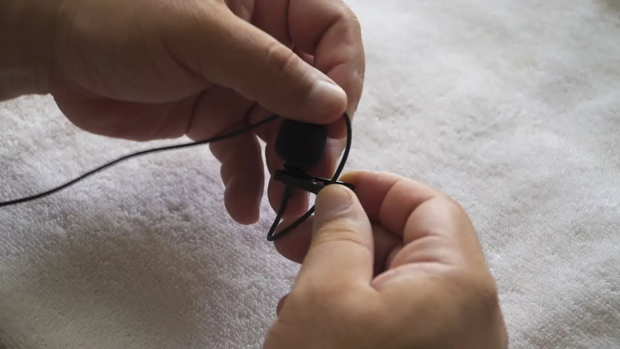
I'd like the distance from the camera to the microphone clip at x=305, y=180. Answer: 25.1 cm
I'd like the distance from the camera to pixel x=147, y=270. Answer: 27.8 cm
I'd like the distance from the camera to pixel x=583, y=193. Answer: 30.7 cm
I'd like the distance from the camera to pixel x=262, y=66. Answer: 24.4 cm
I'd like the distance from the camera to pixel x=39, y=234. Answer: 28.6 cm
